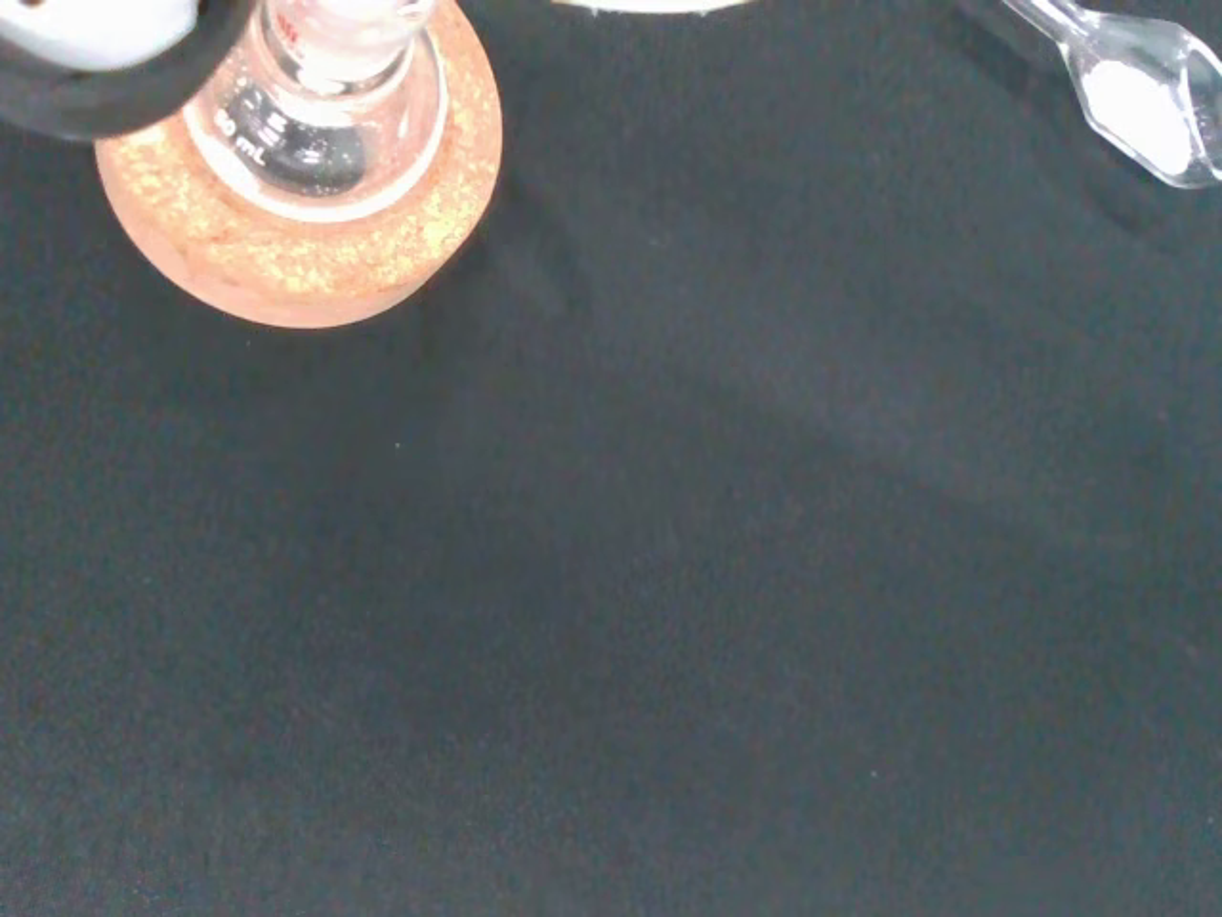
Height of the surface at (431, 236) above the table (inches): 1.1
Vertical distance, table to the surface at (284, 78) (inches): 2.1
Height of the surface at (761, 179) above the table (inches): 0.0
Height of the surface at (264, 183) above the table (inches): 1.2
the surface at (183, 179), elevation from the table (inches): 1.1
